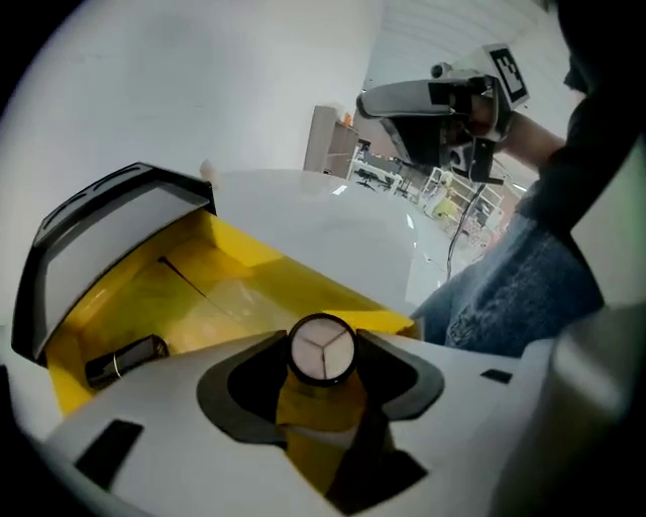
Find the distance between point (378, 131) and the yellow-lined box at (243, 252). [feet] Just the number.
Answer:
16.7
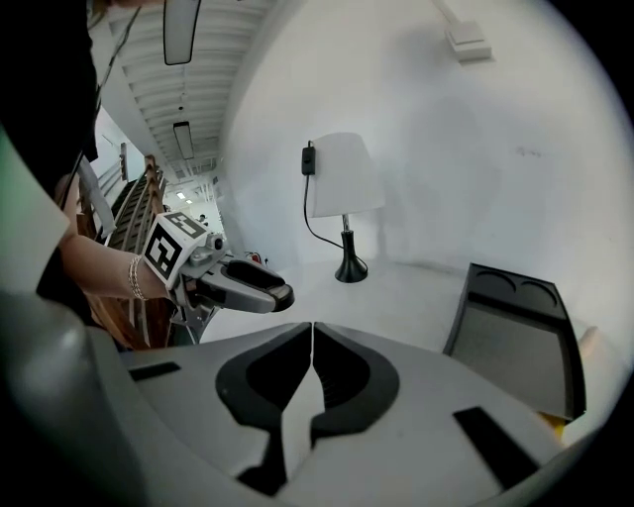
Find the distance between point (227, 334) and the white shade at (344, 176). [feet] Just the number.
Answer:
1.4
